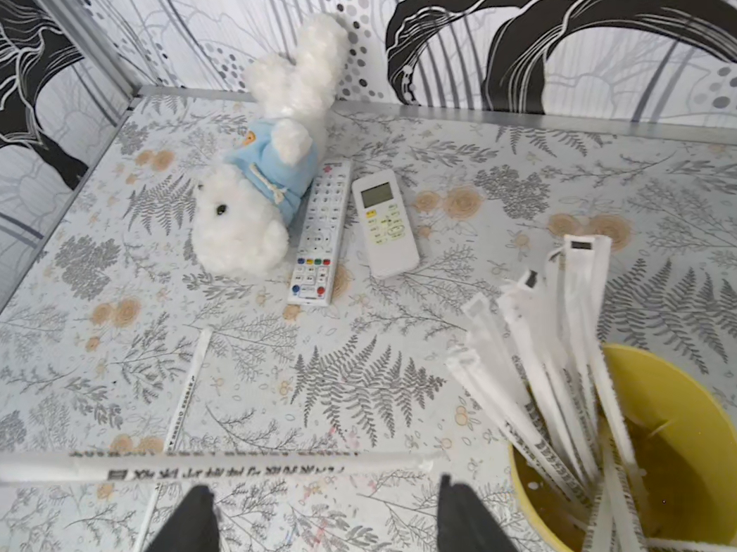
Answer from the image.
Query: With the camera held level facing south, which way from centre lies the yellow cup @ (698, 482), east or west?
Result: west
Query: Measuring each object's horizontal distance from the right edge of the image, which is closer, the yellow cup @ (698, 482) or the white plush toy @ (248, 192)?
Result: the yellow cup
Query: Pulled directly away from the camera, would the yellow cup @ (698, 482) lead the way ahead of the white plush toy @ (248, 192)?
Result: no
